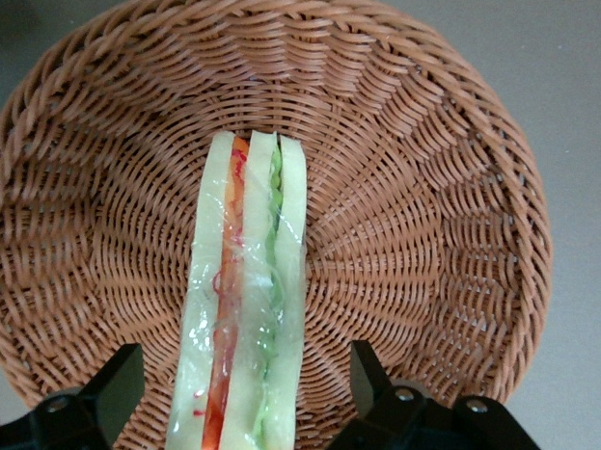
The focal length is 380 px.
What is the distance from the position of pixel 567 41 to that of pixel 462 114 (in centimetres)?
10.4

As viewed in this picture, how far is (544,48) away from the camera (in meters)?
0.214

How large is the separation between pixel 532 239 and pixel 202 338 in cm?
15.8

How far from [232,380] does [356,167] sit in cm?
13.1

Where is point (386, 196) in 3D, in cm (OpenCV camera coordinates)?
(4.9, -1.7, 21.6)

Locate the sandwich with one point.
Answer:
(245, 279)

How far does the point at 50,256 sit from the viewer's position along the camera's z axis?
0.697 feet

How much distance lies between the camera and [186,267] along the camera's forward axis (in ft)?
0.753

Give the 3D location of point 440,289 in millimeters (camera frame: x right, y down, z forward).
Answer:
(86, 40, 230)

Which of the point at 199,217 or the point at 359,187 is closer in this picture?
the point at 199,217

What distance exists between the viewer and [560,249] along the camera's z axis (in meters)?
0.241

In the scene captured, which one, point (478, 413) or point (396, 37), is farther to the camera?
point (396, 37)

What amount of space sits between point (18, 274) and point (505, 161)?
0.829 ft

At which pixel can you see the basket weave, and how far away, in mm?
[424,214], 218 mm

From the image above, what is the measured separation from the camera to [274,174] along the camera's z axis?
0.574ft

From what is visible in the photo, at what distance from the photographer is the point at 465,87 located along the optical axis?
16.4 centimetres

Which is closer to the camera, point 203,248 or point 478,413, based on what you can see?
point 478,413

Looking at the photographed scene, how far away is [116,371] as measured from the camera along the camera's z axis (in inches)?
5.01

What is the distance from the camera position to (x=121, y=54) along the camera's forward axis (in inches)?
6.76
